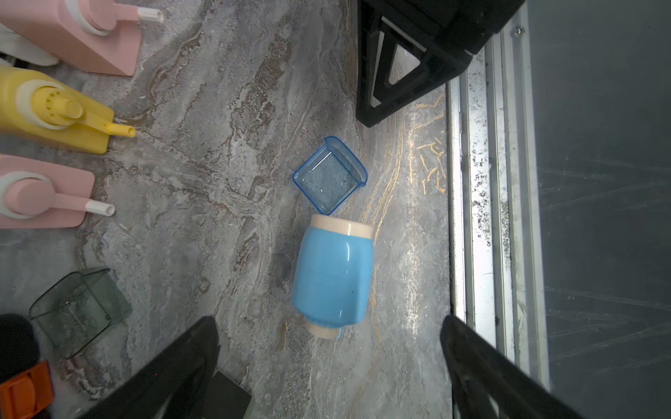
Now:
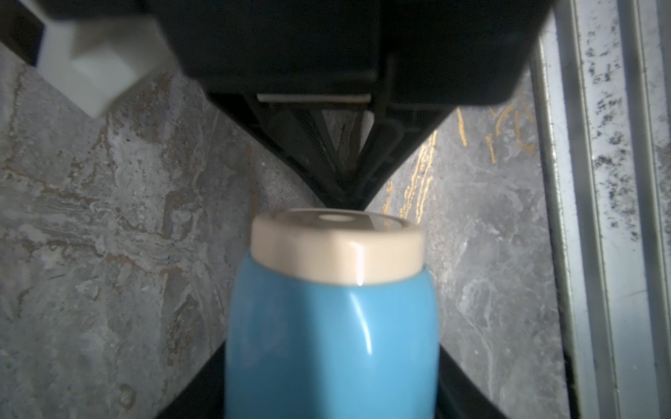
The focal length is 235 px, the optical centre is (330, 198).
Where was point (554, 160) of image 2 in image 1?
[453, 198]
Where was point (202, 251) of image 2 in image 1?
[267, 210]
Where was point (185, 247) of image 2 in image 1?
[258, 206]
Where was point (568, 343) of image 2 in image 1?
[453, 296]
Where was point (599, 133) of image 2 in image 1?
[475, 189]
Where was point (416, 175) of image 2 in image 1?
[385, 192]
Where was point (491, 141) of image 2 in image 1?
[424, 183]
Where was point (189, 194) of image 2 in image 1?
[267, 179]
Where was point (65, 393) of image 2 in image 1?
[168, 277]
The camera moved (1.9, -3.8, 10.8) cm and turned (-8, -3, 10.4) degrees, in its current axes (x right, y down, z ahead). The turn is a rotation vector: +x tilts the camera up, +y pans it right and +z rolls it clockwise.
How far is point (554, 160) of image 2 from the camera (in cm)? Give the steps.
Same point in image 1: (453, 198)
Lens distortion: small
With the camera's turn undone = (453, 198) rotated by (8, 3, -10.4) degrees = (466, 140)
Parallax in x = 466 - 554 = -88 px
Pixels from centre = 466 - 330 = 136 px
Depth = (focal length * move right - pixels from centre * move ahead) / parallax = (235 * 1.9 - 136 * 10.8) / (-88) = (446.5 - 1468.8) / (-88) = -1022.3 / (-88) = 11.6 cm
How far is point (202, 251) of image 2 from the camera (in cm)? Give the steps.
Same point in image 1: (267, 210)
Lens distortion: small
With the camera's turn undone = (267, 210) rotated by (8, 3, -10.4) degrees = (280, 187)
Parallax in x = 280 - 202 = 78 px
Pixels from centre = 280 - 330 = -50 px
Depth = (focal length * move right - pixels from centre * move ahead) / parallax = (235 * 1.9 - (-50) * 10.8) / 78 = (446.5 - (-540)) / 78 = 986.5 / 78 = 12.6 cm
